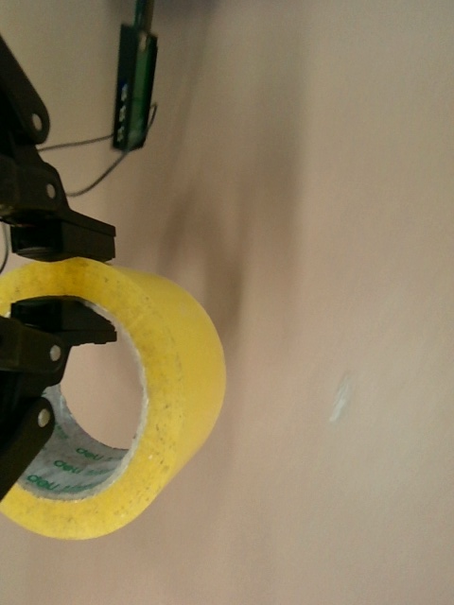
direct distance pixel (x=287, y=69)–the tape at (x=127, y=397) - 0.269 meters
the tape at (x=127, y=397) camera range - 0.295 meters
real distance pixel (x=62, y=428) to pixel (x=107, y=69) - 0.275 meters
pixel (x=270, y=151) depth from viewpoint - 0.254 meters
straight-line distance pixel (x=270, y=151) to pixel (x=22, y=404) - 0.223 meters
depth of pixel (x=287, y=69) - 0.249 meters
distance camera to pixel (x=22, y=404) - 0.096 meters
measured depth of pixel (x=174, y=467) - 0.117 meters
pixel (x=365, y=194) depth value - 0.235 meters
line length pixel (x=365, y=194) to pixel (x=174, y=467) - 0.202 meters
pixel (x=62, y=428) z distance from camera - 0.184 meters
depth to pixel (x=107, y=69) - 0.292 meters
